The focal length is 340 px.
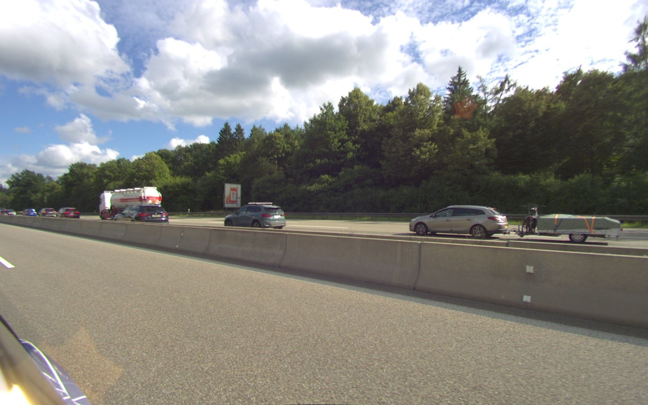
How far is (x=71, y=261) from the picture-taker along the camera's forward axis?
9.60 metres

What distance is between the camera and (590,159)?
36.5m

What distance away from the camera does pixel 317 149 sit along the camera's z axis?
5802cm

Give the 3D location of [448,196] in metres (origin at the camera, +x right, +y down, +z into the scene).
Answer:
(12.95, -0.43, 33.83)

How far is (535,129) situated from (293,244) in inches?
1605

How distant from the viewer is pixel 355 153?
5090cm

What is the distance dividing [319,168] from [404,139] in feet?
48.0

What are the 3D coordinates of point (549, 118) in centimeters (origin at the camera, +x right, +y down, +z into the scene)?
(2594, -902, 3780)

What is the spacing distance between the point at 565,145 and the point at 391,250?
39.3 meters

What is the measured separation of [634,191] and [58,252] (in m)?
35.1

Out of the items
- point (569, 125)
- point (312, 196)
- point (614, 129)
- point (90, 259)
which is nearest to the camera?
point (90, 259)

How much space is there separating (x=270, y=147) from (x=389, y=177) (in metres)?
31.6

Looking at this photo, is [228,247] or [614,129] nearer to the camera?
[228,247]

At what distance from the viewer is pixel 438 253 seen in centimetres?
580

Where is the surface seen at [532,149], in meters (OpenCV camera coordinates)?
(24.05, -5.69, 37.95)

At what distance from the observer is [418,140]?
38.9 m

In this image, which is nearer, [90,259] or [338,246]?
[338,246]

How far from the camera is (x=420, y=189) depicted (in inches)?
1457

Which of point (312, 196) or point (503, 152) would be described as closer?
point (503, 152)

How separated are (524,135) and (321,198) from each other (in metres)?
25.2

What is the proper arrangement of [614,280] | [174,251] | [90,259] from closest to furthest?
[614,280], [90,259], [174,251]

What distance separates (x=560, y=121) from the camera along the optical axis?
37272mm

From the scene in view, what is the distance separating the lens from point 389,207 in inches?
1506
